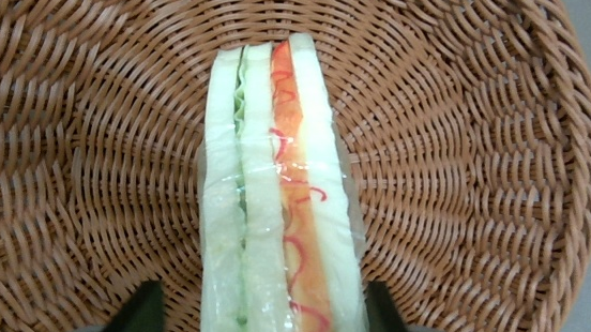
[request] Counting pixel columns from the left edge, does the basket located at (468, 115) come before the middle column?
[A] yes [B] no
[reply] B
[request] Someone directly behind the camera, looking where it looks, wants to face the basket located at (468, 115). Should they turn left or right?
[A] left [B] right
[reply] B
